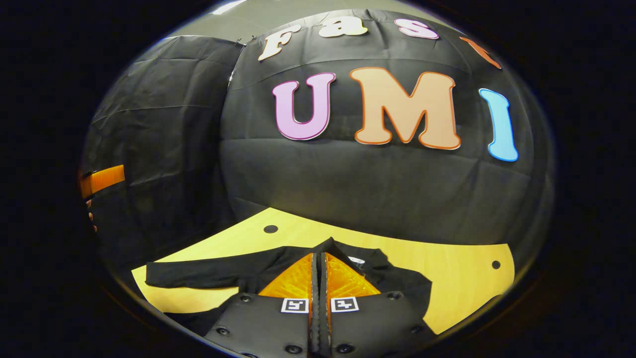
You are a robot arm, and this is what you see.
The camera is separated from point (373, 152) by 0.49 meters.
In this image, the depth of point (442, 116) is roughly 0.33 meters.
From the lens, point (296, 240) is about 0.53 meters away.
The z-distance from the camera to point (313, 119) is 0.56 meters.
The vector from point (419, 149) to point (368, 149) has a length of 0.17 meters.
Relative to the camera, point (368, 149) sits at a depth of 0.50 meters.
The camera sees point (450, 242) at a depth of 0.42 meters.
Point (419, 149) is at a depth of 0.41 meters.
